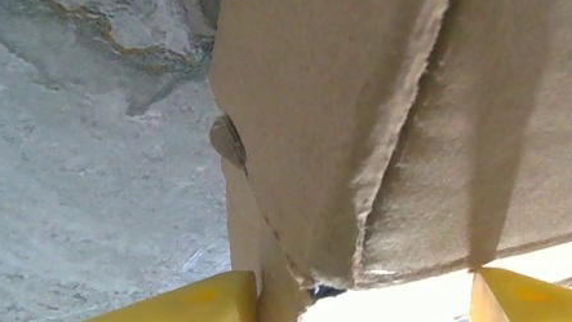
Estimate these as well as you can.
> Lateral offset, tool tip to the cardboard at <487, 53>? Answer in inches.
From here, 0.6 in right.
